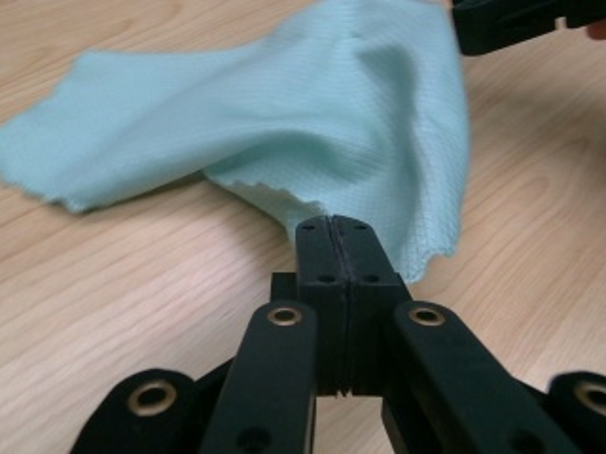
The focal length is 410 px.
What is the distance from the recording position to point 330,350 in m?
0.081

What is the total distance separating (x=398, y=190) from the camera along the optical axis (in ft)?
0.536

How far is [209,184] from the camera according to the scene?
0.182 meters

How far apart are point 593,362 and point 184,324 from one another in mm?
156

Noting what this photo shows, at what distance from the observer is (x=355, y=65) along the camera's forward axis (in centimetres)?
19.0

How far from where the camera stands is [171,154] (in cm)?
16.5

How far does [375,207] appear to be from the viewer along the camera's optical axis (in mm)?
164

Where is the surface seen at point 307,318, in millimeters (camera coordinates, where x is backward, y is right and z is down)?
(-73, 1, 16)

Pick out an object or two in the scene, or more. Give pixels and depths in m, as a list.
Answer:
- cloth [267,123]: 0.166 m

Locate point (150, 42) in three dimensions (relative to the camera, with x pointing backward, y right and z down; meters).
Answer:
(-0.232, -0.087, -0.106)

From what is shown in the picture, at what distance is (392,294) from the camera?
0.081m

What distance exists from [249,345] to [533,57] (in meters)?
0.297

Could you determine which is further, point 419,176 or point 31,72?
point 31,72

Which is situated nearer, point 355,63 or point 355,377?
point 355,377

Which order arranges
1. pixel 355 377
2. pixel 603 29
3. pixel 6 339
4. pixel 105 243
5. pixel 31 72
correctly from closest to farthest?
pixel 355 377, pixel 6 339, pixel 105 243, pixel 603 29, pixel 31 72

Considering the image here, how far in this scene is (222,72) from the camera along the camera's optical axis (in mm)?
204

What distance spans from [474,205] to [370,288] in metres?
0.136

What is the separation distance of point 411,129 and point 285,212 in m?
0.059
